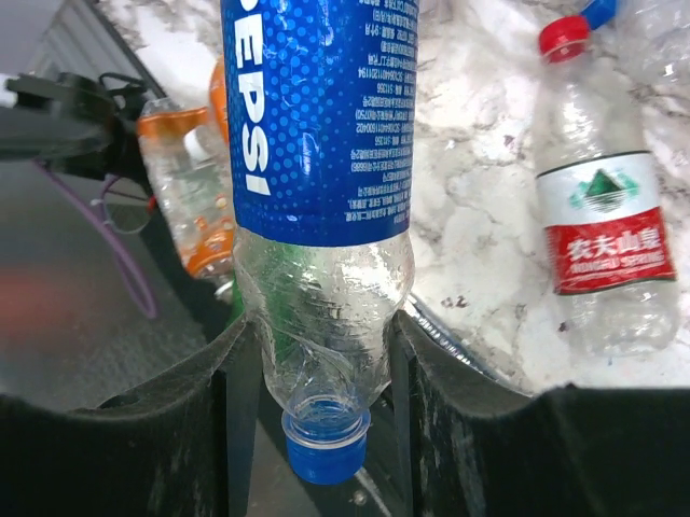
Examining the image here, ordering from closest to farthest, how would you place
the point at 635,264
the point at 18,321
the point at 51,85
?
1. the point at 635,264
2. the point at 51,85
3. the point at 18,321

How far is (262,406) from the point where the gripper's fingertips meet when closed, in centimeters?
31.3

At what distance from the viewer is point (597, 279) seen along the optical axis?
0.263 m

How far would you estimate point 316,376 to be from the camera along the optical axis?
0.129m

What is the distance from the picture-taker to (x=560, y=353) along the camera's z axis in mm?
318

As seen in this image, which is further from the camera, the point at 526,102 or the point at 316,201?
the point at 526,102

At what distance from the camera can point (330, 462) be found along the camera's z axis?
0.147 meters

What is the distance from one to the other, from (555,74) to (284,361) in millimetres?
296

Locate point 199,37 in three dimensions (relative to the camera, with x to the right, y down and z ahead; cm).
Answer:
(-16.7, -25.3, 47.2)

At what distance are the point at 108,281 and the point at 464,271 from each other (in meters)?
0.430

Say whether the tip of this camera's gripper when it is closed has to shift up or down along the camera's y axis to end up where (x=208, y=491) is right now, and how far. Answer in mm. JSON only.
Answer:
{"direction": "down", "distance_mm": 24}

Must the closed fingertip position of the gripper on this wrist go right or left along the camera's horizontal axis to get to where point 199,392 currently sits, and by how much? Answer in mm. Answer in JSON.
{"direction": "left", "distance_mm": 22}

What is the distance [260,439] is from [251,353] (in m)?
0.351

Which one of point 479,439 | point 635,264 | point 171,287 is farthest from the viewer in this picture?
point 171,287

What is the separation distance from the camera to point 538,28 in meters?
0.328

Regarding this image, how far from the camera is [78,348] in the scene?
0.541 metres

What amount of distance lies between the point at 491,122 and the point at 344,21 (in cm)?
28.6

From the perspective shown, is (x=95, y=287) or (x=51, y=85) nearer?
(x=51, y=85)

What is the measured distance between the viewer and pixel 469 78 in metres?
0.350

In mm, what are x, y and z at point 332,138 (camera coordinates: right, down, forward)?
(-4, -28, 97)

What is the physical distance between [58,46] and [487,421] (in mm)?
739

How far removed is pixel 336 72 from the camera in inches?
3.63

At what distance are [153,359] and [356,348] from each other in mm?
435

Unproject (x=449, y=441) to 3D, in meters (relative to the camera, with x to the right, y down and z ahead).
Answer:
(0.016, 0.028, 0.066)

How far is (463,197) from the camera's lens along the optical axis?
0.350 m

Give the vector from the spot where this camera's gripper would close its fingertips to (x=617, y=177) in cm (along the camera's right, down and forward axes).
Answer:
(17.1, -7.1, 10.8)

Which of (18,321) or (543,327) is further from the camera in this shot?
(18,321)
